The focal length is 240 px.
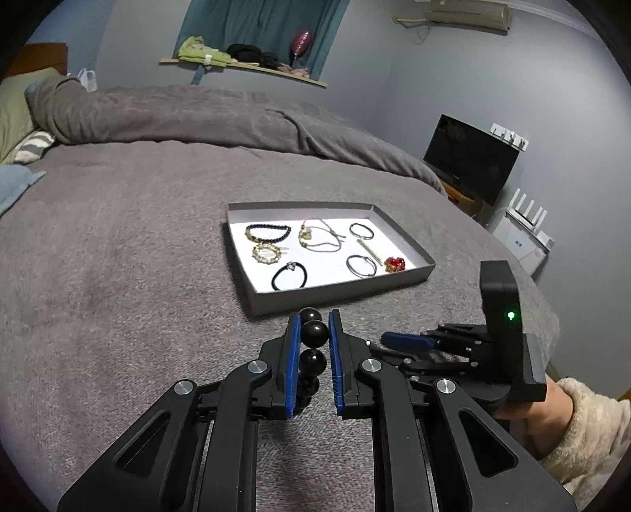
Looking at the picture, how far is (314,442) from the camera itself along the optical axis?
14.5 cm

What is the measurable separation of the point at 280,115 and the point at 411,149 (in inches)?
66.19

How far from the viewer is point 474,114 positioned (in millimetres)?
1394

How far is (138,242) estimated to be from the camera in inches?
10.48

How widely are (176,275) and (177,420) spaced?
0.238 m

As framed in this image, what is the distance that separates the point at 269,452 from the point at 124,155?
0.703m

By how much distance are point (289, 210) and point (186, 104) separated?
69.5cm

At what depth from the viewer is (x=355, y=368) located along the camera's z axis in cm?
7.8

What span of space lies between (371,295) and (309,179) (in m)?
0.394

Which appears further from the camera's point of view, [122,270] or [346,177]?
[346,177]

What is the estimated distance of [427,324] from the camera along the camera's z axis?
29.4 centimetres

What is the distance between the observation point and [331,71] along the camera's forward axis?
1.894 metres

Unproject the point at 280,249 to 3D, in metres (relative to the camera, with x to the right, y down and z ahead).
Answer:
(-0.049, -0.016, 0.343)

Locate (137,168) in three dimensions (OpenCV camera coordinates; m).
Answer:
(-0.410, -0.212, 0.419)

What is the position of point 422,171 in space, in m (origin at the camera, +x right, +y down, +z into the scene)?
(0.493, -0.413, 0.990)

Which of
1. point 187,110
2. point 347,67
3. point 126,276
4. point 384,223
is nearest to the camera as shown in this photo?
point 126,276

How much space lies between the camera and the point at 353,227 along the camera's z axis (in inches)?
17.70

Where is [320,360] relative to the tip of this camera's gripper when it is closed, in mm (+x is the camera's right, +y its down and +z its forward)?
(2, 13, -22)

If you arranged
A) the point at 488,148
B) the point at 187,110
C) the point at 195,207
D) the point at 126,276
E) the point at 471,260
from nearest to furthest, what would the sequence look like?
the point at 126,276, the point at 195,207, the point at 471,260, the point at 187,110, the point at 488,148

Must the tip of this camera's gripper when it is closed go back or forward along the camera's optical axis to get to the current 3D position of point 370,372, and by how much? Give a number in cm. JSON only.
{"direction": "back", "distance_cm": 5.9}

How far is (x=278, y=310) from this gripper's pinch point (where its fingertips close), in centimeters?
12.7

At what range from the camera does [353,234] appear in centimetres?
42.7

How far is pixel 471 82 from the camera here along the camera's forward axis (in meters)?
1.326

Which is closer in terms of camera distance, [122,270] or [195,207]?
[122,270]

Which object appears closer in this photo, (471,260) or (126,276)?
(126,276)

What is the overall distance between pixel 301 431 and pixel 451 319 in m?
0.267

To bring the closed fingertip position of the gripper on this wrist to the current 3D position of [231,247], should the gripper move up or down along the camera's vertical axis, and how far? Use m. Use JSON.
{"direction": "up", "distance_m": 0.053}
